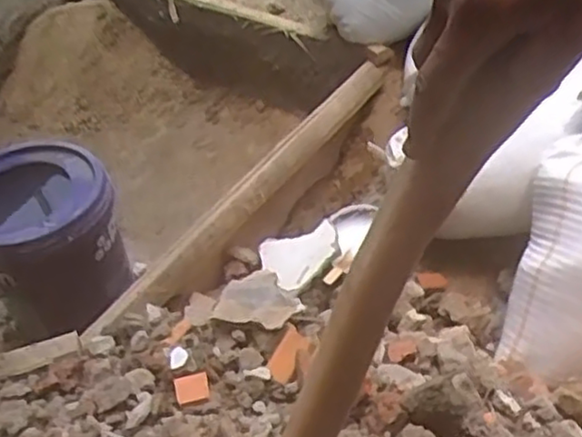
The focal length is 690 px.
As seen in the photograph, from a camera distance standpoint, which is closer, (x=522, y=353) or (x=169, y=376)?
(x=169, y=376)

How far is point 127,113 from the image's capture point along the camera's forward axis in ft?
6.57

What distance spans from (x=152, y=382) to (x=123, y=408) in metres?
0.06

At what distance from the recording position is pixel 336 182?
1.67 meters

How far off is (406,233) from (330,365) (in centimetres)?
10.7

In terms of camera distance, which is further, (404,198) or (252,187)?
(252,187)

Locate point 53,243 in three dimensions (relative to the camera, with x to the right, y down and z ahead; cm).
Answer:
(-42.5, 4.5, 128.8)

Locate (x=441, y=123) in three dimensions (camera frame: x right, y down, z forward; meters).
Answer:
(0.075, -0.047, 0.340)

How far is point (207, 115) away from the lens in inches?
78.42

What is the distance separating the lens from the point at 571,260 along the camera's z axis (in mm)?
1189

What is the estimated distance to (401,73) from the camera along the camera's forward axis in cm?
164.7

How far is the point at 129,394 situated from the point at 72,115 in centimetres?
121.3

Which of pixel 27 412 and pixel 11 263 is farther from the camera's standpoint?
pixel 11 263

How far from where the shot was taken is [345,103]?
1605 millimetres

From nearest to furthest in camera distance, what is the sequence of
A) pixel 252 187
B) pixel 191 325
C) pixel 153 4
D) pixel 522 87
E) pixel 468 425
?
pixel 522 87 → pixel 468 425 → pixel 191 325 → pixel 252 187 → pixel 153 4

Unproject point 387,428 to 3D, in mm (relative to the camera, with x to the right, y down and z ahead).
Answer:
(136, 296, 963)

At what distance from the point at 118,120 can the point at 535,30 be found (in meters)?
1.82

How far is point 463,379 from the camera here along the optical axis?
101.3 centimetres

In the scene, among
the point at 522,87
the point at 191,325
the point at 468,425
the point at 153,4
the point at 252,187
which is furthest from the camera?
the point at 153,4

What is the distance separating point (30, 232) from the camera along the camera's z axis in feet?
4.21

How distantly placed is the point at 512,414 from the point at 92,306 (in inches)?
33.99

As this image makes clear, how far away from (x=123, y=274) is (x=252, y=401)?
0.56 m

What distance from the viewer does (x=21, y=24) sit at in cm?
201.9
